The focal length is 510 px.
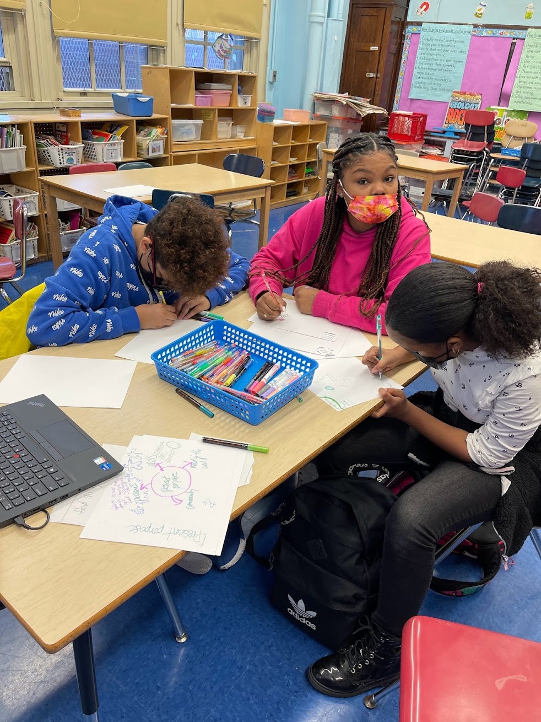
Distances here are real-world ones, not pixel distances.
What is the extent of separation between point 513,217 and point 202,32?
13.2 ft

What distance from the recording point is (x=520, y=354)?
1.12m

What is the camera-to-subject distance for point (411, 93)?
7770mm

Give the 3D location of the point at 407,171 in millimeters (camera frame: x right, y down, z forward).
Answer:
(1276, -1769, 4750)

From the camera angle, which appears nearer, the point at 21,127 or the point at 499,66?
the point at 21,127

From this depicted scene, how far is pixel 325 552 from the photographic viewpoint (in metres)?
1.38

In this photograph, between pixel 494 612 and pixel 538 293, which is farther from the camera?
pixel 494 612

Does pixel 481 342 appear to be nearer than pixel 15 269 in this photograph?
Yes

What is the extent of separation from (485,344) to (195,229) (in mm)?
769

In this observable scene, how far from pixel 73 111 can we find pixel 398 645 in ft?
14.3

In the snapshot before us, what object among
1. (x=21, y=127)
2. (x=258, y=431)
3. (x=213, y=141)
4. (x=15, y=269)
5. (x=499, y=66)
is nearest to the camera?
(x=258, y=431)

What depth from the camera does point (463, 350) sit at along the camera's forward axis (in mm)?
1191

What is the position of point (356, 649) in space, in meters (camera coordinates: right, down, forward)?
(0.23, 0.76, 1.35)

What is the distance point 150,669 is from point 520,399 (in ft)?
3.84

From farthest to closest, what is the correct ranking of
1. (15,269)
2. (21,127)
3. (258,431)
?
(21,127) > (15,269) > (258,431)

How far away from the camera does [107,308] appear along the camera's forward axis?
1469 millimetres

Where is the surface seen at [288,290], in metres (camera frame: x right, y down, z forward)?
(0.11, -0.44, 3.15)

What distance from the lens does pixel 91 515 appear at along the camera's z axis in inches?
33.9

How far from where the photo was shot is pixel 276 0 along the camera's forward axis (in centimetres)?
607

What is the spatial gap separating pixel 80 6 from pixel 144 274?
3.74 metres

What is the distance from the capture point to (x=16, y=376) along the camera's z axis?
3.97ft

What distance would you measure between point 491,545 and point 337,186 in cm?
133

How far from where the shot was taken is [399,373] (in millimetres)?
1416
